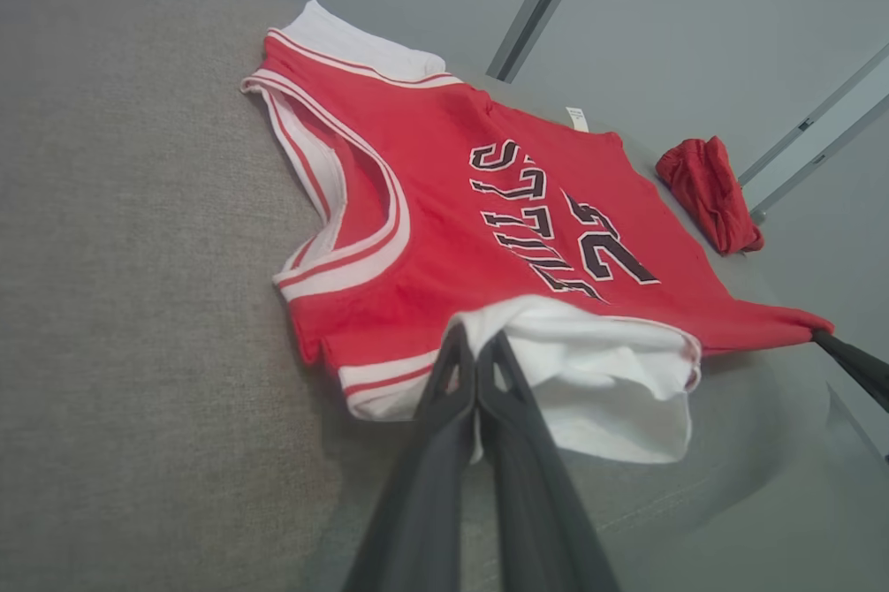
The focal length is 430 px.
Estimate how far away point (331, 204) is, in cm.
22.1
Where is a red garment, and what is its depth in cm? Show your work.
Pixel: (693, 167)
Endpoints: (683, 142), (730, 252)
Apparent size = √((730 - 683)² + (252 - 142)²) = 120 px
True size ≈ 14.9 cm
Distance from the camera = focal length × true size / apparent size = 430 × 14.9 / 120 = 53.4 cm
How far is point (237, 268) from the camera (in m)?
0.184
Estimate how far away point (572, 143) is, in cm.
43.7
